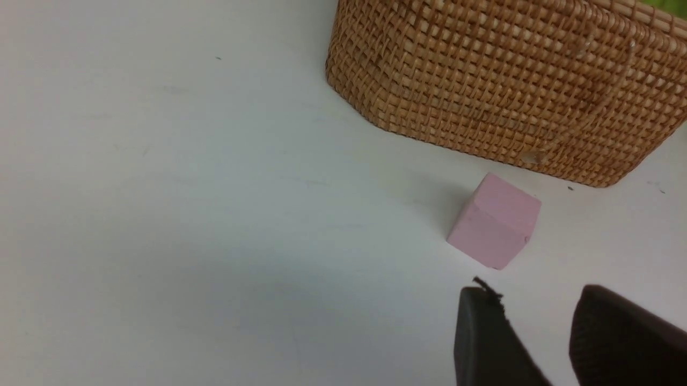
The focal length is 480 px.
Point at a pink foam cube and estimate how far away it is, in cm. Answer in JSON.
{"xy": [492, 231], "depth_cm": 25.6}
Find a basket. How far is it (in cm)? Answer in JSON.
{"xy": [538, 84], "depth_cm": 30.1}
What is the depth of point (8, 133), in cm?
23.3
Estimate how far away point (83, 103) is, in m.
0.262
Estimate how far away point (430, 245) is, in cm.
27.1
